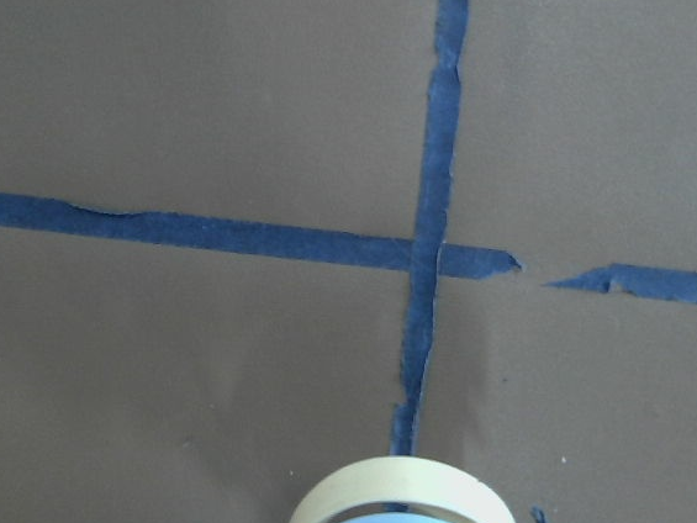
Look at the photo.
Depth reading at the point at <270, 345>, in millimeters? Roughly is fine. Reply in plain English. Around 179 millimetres.
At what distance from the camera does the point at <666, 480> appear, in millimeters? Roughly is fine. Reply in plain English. That's 186 millimetres.
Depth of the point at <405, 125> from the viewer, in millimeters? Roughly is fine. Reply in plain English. About 178 millimetres.
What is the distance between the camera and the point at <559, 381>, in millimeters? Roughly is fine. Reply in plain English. Maybe 183 millimetres.
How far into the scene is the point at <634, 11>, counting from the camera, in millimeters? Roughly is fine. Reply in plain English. Somewhere near 179 millimetres.
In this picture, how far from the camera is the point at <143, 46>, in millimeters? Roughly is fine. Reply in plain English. Estimated at 174 millimetres.
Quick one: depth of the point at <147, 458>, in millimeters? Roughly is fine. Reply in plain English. I'd estimate 179 millimetres.
